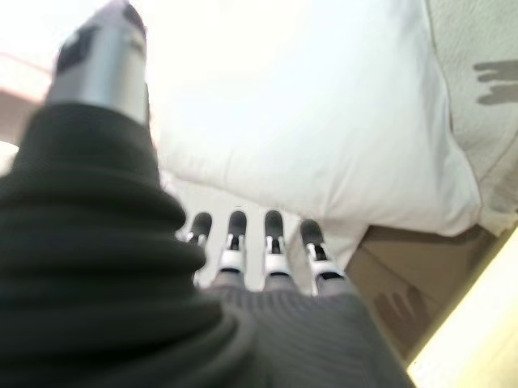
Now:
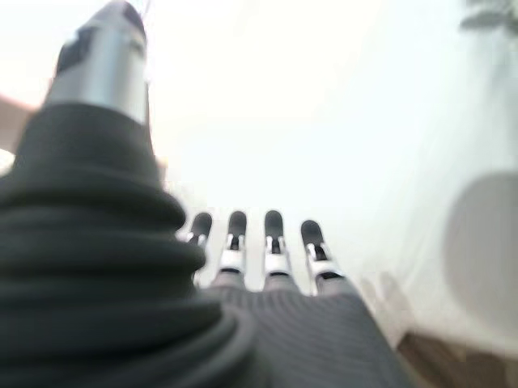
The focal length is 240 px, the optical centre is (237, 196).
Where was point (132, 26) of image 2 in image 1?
on the gripper
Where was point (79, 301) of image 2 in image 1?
on the gripper
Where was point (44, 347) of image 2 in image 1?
on the gripper
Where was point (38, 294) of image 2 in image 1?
on the gripper
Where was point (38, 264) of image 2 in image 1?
on the gripper
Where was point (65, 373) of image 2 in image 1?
on the gripper
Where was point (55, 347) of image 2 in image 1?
on the gripper
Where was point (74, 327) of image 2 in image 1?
on the gripper
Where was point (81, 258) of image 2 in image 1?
on the gripper
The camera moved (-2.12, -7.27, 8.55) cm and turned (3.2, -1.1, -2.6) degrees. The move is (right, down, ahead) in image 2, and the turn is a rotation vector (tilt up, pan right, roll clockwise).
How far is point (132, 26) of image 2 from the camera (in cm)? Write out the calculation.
Same point in image 1: it moves with the camera, so can't triangulate
Depth by eye ≈ 7.4 cm
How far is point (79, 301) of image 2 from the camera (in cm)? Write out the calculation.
Same point in image 1: it moves with the camera, so can't triangulate
Depth by eye ≈ 4.5 cm
